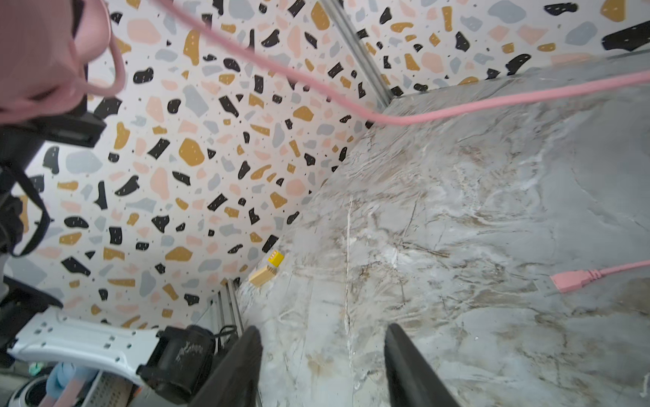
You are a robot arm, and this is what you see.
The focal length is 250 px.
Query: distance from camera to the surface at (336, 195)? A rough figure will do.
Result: Approximately 25 inches.
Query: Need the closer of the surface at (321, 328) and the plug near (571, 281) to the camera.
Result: The plug near (571, 281).
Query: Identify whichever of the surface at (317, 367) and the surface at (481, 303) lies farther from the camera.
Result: The surface at (317, 367).
